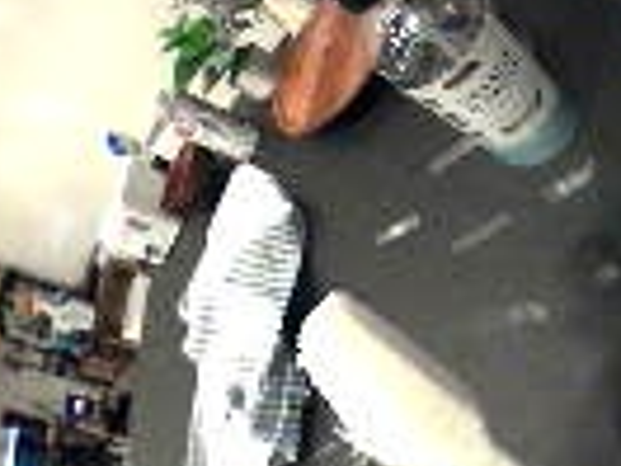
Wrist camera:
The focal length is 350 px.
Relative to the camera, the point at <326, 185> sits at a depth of 17.1 inches.
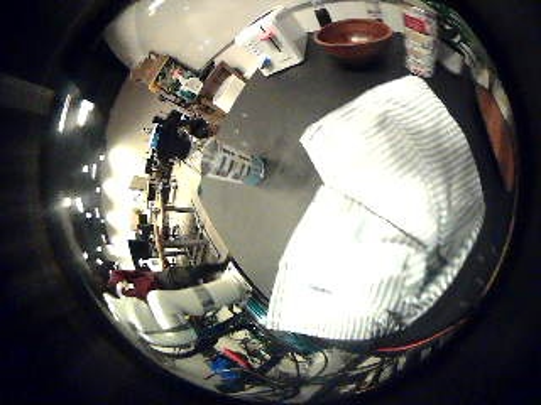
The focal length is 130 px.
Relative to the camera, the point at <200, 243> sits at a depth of 59.4 inches.
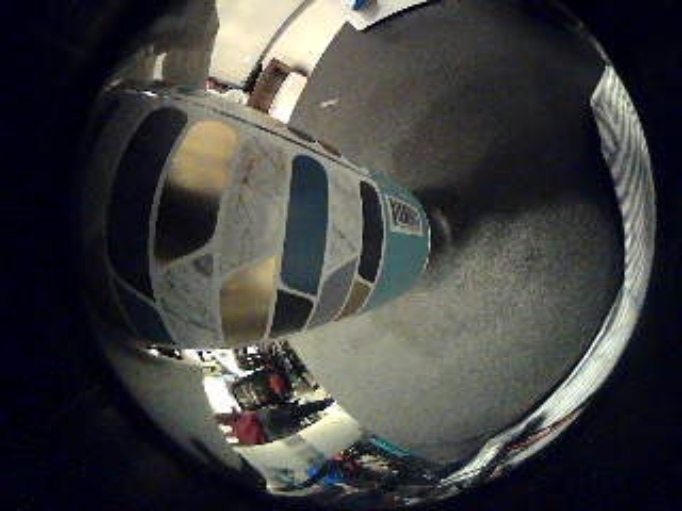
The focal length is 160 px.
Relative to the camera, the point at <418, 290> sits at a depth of 4.1 inches.
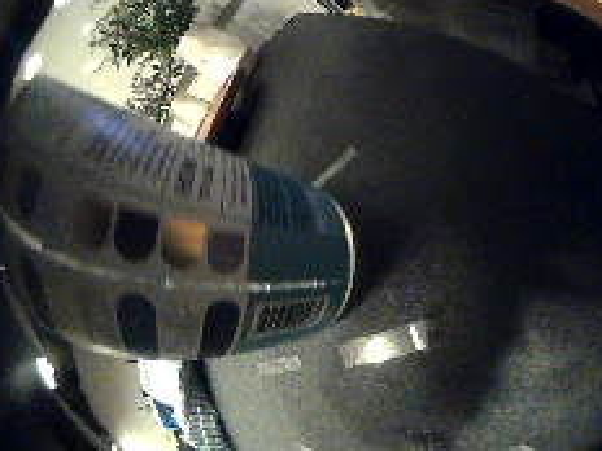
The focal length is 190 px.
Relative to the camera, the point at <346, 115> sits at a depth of 3.6 inches.
